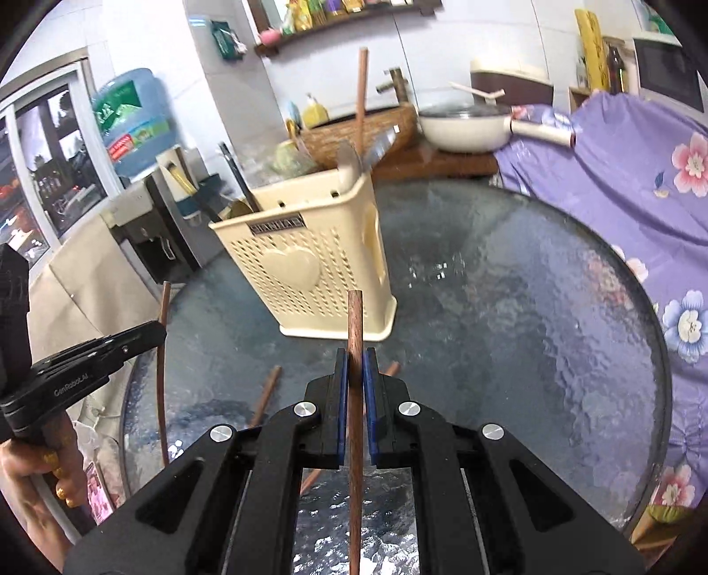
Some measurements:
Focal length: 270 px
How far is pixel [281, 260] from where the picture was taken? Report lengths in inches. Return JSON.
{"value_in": 8.9}
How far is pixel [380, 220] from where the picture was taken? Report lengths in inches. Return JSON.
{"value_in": 18.4}
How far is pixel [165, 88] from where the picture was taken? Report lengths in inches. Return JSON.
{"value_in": 24.3}
